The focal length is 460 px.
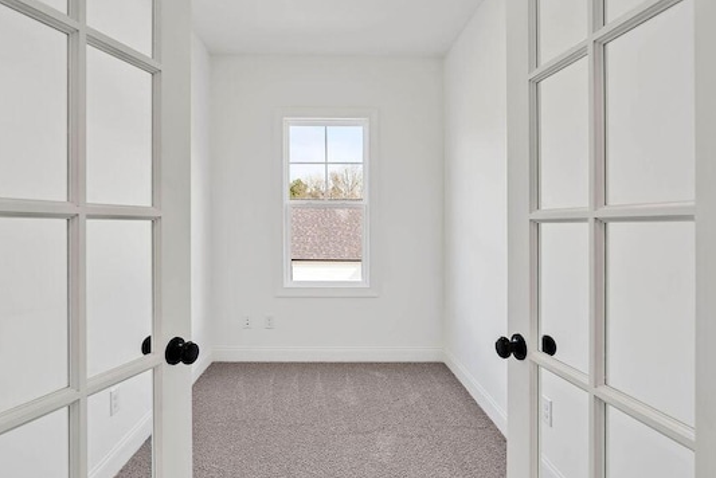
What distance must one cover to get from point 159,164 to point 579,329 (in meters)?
0.96

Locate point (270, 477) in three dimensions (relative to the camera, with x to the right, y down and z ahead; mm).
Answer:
(-417, 1130, 2164)

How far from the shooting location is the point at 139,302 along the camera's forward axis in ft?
3.36

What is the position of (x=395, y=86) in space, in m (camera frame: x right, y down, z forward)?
(0.33, -1.36, 4.06)

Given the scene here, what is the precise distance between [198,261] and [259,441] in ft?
4.94

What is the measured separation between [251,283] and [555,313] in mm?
3307

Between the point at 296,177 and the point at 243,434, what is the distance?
2235mm

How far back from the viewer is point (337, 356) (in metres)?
4.07

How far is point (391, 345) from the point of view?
411 centimetres

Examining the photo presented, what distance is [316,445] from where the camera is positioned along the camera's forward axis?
2.49 metres

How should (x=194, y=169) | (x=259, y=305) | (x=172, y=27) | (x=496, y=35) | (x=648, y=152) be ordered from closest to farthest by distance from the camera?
1. (x=648, y=152)
2. (x=172, y=27)
3. (x=496, y=35)
4. (x=194, y=169)
5. (x=259, y=305)

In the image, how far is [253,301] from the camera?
403 centimetres

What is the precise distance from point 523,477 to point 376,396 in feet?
7.25

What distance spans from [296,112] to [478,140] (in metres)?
1.65

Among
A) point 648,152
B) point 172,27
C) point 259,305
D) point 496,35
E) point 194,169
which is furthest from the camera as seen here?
point 259,305

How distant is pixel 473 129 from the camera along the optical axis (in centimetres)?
332

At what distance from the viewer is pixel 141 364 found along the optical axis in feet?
3.17

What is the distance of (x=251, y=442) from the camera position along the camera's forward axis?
2.52 m

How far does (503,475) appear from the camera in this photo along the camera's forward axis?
2232mm

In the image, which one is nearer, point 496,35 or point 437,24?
point 496,35

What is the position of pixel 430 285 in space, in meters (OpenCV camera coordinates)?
(0.65, 0.41, 4.15)

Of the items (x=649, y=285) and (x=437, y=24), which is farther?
(x=437, y=24)

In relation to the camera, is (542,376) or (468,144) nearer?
(542,376)
